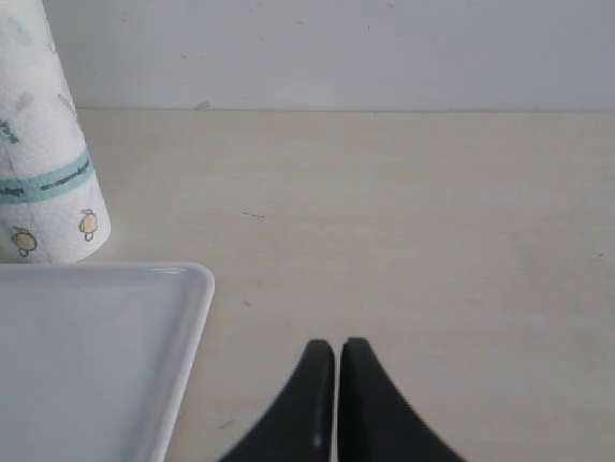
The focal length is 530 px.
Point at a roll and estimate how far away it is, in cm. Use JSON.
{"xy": [54, 212], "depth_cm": 39.7}
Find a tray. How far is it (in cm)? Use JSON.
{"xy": [99, 338], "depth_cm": 35.6}
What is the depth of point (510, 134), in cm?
59.8
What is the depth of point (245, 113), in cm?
66.3
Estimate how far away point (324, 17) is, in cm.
59.2
